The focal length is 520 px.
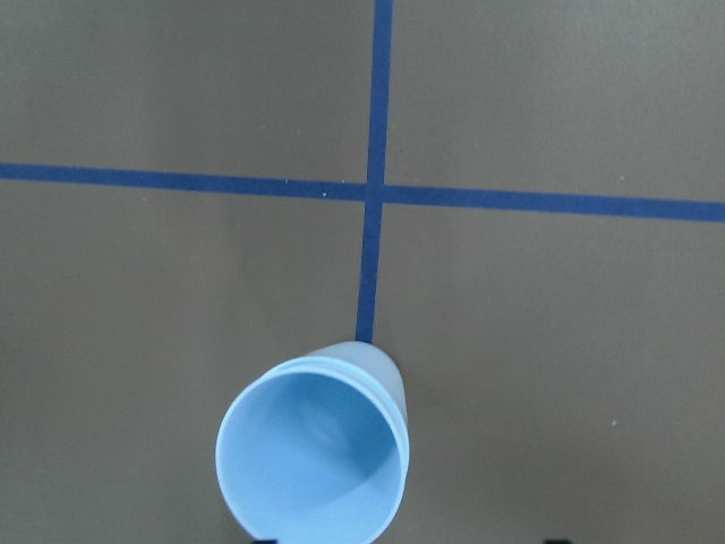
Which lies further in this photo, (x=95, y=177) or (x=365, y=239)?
(x=95, y=177)

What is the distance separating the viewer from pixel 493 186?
0.942ft

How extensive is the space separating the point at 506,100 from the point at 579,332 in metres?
0.132

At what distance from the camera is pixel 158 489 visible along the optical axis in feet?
1.099

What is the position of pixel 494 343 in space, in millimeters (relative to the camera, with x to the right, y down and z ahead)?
(74, 41, 292)

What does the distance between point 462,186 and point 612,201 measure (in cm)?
7.8

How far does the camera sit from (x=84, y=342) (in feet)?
1.111

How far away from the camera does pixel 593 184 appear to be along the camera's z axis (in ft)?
0.912

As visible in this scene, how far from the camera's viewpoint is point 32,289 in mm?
344

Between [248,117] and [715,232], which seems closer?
[715,232]

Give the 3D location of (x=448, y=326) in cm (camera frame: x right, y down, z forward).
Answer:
(4.8, 3.2, 29.6)

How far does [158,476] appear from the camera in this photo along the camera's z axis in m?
0.335

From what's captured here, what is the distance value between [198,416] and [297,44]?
0.233 m

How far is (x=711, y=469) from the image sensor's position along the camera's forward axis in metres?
0.276

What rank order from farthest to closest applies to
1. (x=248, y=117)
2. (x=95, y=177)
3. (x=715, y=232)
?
1. (x=95, y=177)
2. (x=248, y=117)
3. (x=715, y=232)

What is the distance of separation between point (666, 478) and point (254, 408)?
0.222m

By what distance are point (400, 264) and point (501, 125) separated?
9.4cm

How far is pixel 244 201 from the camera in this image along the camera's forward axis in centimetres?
31.3

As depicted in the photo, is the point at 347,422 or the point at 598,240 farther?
the point at 347,422

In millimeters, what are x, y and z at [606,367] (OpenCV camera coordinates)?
(132, 53, 282)

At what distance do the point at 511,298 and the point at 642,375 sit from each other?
80 millimetres

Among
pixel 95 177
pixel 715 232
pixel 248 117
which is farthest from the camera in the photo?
pixel 95 177

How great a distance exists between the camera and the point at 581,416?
0.938 feet
